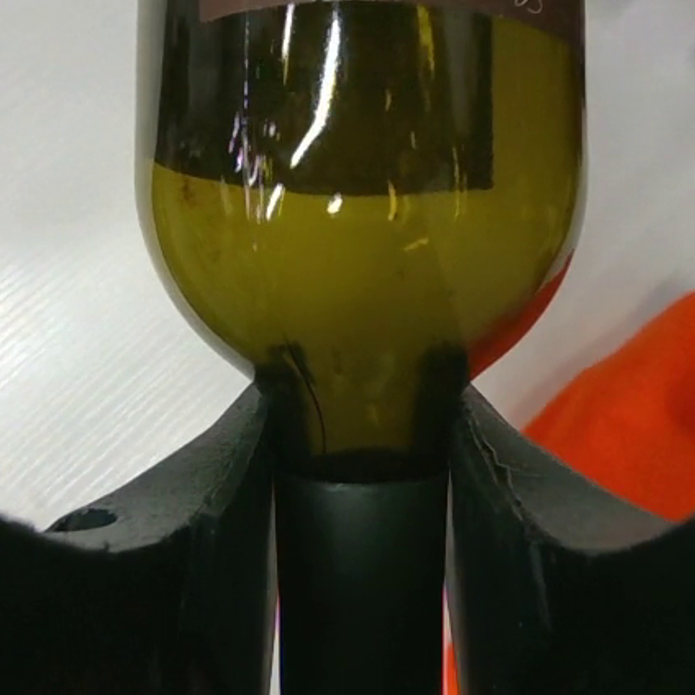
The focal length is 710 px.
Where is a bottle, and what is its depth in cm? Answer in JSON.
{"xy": [363, 163], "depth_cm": 9.0}
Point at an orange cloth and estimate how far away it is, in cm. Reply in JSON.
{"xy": [690, 423], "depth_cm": 24.0}
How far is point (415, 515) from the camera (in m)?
0.106
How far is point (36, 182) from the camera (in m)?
0.286
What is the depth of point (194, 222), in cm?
9.9
